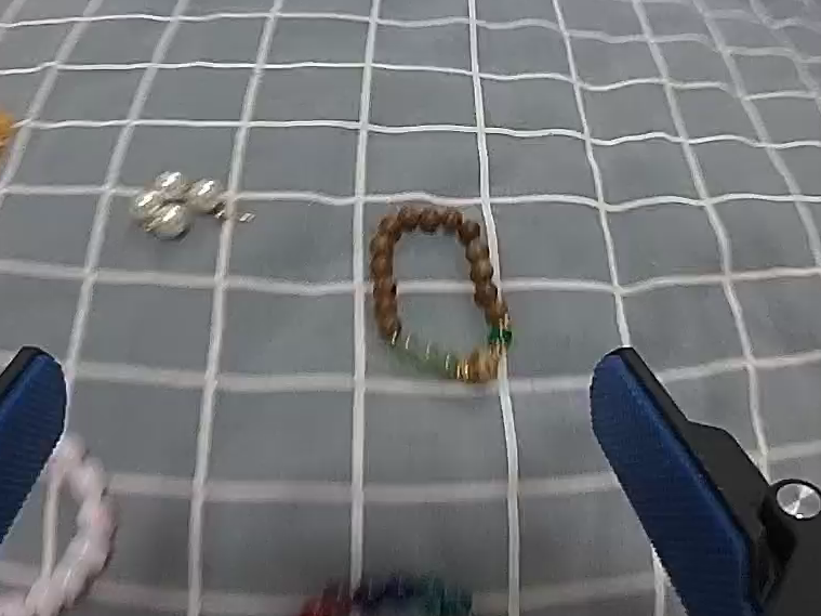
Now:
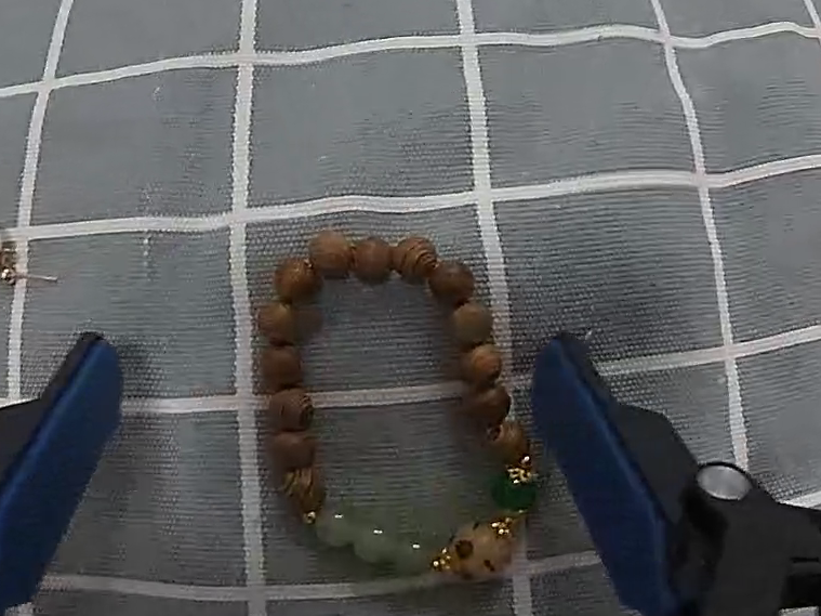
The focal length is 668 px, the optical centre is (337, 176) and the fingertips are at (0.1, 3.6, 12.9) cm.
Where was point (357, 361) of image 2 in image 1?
[419, 268]
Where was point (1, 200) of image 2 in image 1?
[218, 177]
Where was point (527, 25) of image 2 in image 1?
[513, 125]
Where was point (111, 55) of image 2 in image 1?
[285, 114]
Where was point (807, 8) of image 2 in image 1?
[677, 127]
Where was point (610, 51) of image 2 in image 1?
[556, 141]
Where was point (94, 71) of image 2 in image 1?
[275, 121]
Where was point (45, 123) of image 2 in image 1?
[246, 143]
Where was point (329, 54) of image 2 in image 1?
[408, 129]
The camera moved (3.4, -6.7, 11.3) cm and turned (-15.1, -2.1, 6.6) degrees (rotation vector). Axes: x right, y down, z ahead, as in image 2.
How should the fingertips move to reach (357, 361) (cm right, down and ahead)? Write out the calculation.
Same point in image 1: (419, 268)
Lens distortion: small
Corrected for the turn = (419, 268) rotated by (15.1, 2.1, -6.6) degrees = (444, 80)
Parallax in y = 80 - 361 = -281 px
Pixels from centre = 80 - 176 = -96 px
Depth = (focal length × move down - pixels from centre × move ahead) / parallax = (668 × (-6.7) - (-96) × 11.3) / (-281) = (-4475.6 - (-1084.8)) / (-281) = -3390.8 / (-281) = 12.1 cm
Right of the camera = (x - centre x) × depth / focal length = (357 - 337) × 12.1 / 668 = 0.4 cm
Down from the camera = (y - centre y) × depth / focal length = (361 - 176) × 12.1 / 668 = 3.4 cm
Offset = (right, down, depth) - fingertips = (0.4, 3.4, 12.1) - (0.1, 3.6, 12.9) = (0.3, -0.2, -0.8) cm
If I closed now, would that point be between the fingertips? yes
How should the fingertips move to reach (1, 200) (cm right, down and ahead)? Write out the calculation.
Same point in image 1: (218, 177)
Lens distortion: too large to triangulate
Depth ≈ 13.5 cm
Right of the camera ≈ -7.5 cm
Down from the camera ≈ 0.5 cm
Offset = (right, down, depth) - fingertips = (-7.5, 0.5, 13.5) - (0.1, 3.6, 12.9) = (-7.6, -3.1, 0.6) cm
If I closed now, would that point be between the fingertips? no
